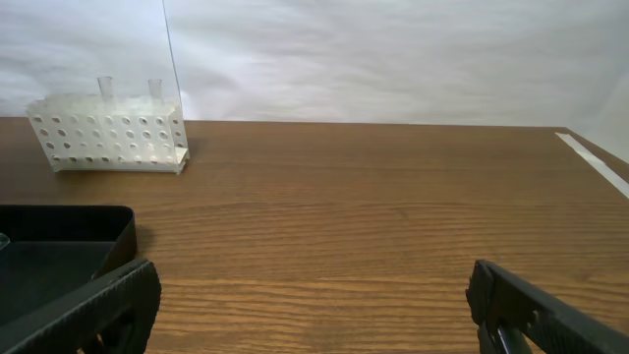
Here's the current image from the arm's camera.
In which direction and by how much should the end effector translate sideways to align with the tray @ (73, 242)?
Answer:
It comes to 0.256m left.
Distance from the jaw tips to the tray along the approach axis?
Answer:
0.187m along the approach axis.
